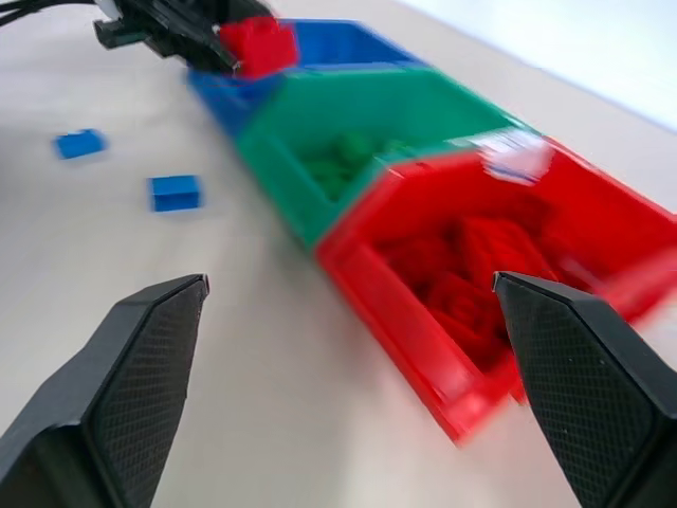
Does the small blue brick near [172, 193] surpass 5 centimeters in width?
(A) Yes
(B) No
(B)
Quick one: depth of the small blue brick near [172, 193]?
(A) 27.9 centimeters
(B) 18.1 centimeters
(A)
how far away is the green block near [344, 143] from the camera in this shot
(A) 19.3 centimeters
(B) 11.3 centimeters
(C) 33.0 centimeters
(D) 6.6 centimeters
(C)
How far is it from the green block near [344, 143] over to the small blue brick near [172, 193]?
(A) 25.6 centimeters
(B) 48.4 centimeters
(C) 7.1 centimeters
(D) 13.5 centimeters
(D)
